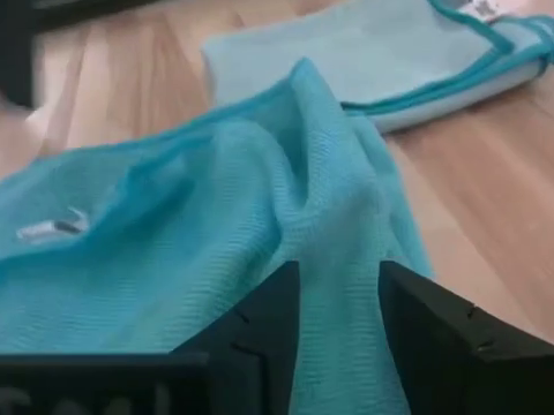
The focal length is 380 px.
Question: What's the camera depth reading for the surface at column 151, row 249?
Answer: Approximately 15.4 cm.

Question: What's the camera depth reading for the surface at column 351, row 327?
Answer: Approximately 11.0 cm.

Question: What's the camera depth reading for the surface at column 347, row 166?
Answer: Approximately 12.3 cm.

Question: What's the camera depth reading for the surface at column 51, row 249?
Answer: Approximately 15.9 cm.

Question: What's the camera depth reading for the surface at column 404, row 148?
Answer: Approximately 18.6 cm.

Question: What's the camera depth reading for the surface at column 477, row 118?
Answer: Approximately 18.9 cm.

